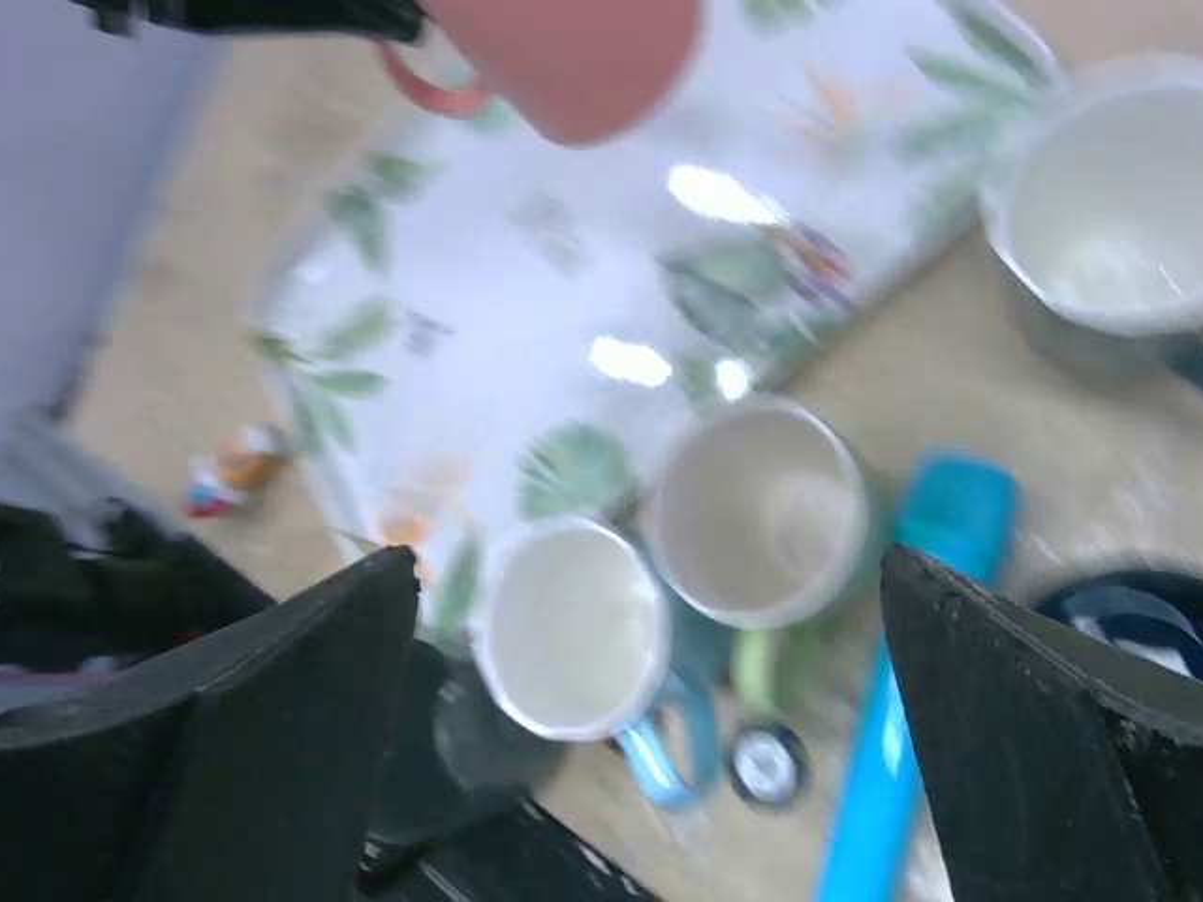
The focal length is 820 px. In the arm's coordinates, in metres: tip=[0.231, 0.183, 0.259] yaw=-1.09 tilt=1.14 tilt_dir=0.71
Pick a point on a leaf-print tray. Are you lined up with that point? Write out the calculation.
Leaf-print tray: at (536, 295)
Where the gripper would land if lowered vertically: (895, 657)
Error right in the picture ≈ -0.182 m
Error up in the picture ≈ 0.205 m
Picture right, in the arm's axes = (cos(yaw), sin(yaw)) = (cos(-1.09), sin(-1.09)) = (0.462, -0.887)
Picture up, in the arm's axes = (-sin(yaw), cos(yaw)) = (0.887, 0.462)
Move = error right × picture right + error up × picture up = -0.182 × (0.462, -0.887) + 0.205 × (0.887, 0.462) = (0.098, 0.256) m
New position = tip + move = (0.231, 0.183) + (0.098, 0.256) = (0.329, 0.439) m
Distance to move = √(0.098² + 0.256²) = 0.274 m
Lined up (within 0.02 m)? 0.274 ≥ 0.02, so no
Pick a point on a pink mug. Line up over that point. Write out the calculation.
Pink mug: at (581, 61)
Where the gripper would land if lowered vertically: (895, 657)
Error right in the picture ≈ -0.049 m
Error up in the picture ≈ 0.181 m
Picture right, in the arm's axes = (cos(yaw), sin(yaw)) = (cos(-1.09), sin(-1.09)) = (0.462, -0.887)
Picture up, in the arm's axes = (-sin(yaw), cos(yaw)) = (0.887, 0.462)
Move = error right × picture right + error up × picture up = -0.049 × (0.462, -0.887) + 0.181 × (0.887, 0.462) = (0.138, 0.127) m
New position = tip + move = (0.231, 0.183) + (0.138, 0.127) = (0.369, 0.310) m
Distance to move = √(0.138² + 0.127²) = 0.188 m
Lined up before moving (within 0.02 m)? 0.188 ≥ 0.02, so no
